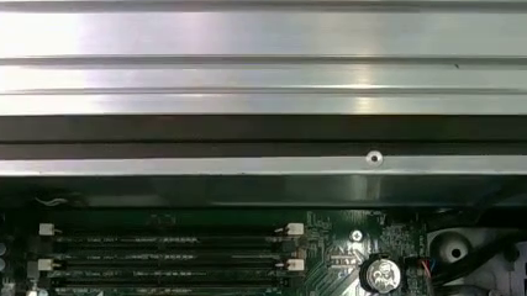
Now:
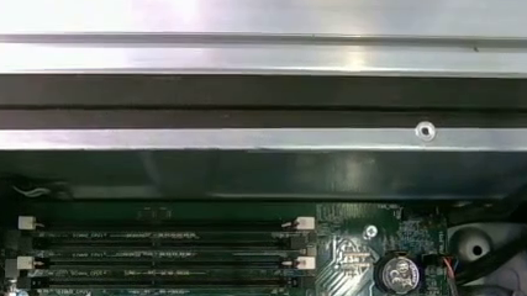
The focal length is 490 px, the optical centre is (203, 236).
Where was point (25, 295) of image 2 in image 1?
[45, 293]
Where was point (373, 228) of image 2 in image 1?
[358, 233]
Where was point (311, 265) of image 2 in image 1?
[301, 267]
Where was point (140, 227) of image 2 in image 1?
[147, 232]
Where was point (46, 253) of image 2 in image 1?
[63, 256]
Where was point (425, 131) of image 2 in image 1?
[374, 158]
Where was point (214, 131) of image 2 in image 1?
[202, 160]
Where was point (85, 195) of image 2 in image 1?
[98, 204]
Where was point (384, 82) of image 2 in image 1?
[340, 119]
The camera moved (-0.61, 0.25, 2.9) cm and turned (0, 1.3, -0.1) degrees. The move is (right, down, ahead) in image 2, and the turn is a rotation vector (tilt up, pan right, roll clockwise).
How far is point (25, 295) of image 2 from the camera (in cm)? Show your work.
In image 1: (45, 293)
Lens distortion: small
With the camera's turn undone = (45, 293) rotated by (0, -1.3, 0.1) degrees = (33, 293)
Shift in x = 33 - 25 = 8 px, too small to triangulate
Estimated depth: about 25.3 cm
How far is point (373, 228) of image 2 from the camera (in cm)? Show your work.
In image 1: (358, 233)
Lens distortion: small
With the camera's turn undone = (358, 233) rotated by (0, -1.3, 0.1) degrees = (346, 233)
Shift in x = 346 - 373 = -27 px
Pixels from centre = 346 - 203 = 143 px
Depth = (focal length * move right - pixels from centre * move ahead) / shift = (490 * (-0.61) - 143 * 2.9) / (-27) = (-298.9 - 414.7) / (-27) = -713.6 / (-27) = 26.4 cm
